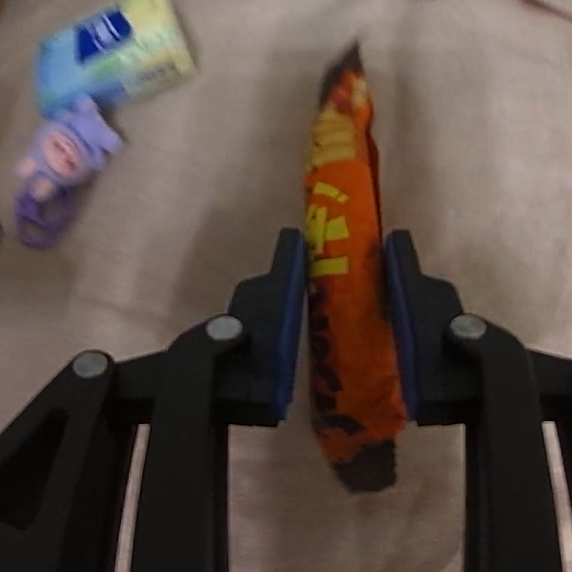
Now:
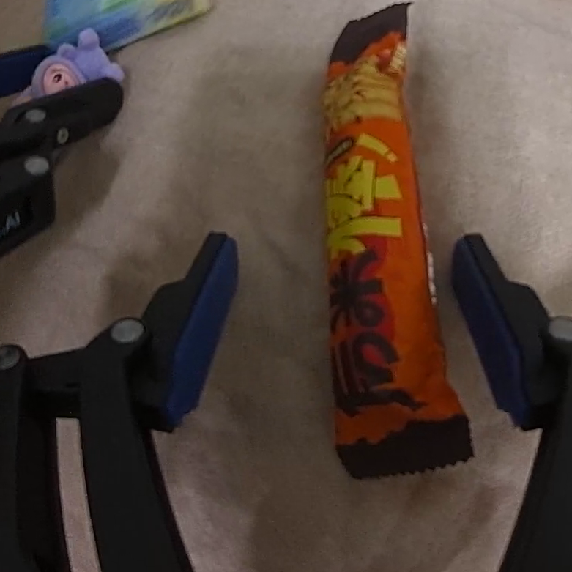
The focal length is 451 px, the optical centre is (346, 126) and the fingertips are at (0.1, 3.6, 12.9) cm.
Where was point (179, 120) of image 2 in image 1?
[179, 177]
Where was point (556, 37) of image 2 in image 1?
[534, 64]
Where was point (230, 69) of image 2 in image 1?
[223, 124]
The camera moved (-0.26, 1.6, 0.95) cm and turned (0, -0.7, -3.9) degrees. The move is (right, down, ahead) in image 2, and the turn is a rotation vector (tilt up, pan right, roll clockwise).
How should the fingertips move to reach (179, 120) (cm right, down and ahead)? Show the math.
In image 1: (179, 177)
Lens distortion: small
With the camera's turn undone = (179, 177) rotated by (0, 0.7, 3.9) degrees = (182, 166)
Disparity in y = 166 − 120 = 46 px
Pixels from centre = 166 − 126 = 40 px
Depth = (focal length × move down − pixels from centre × move ahead) ÷ disparity = (451 × 1.6 − 40 × 0.95) ÷ 46 = (721.6 − 38) ÷ 46 = 683.6 ÷ 46 = 14.9 cm
Right of the camera ≈ -5.8 cm
Down from the camera ≈ -0.2 cm
From the fingertips = (right, down, depth) − fingertips = (-5.8, -0.2, 14.9) − (0.1, 3.6, 12.9) = (-5.9, -3.8, 2.0) cm
Between the fingers? no
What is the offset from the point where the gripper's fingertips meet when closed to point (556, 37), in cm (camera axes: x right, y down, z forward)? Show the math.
In image 1: (534, 64)
Lens distortion: too large to triangulate
Estimated depth ≈ 16.7 cm
Right of the camera ≈ 8.6 cm
Down from the camera ≈ -3.6 cm
From the fingertips = (right, down, depth) − fingertips = (8.6, -3.6, 16.7) − (0.1, 3.6, 12.9) = (8.5, -7.2, 3.8) cm
Between the fingers? no
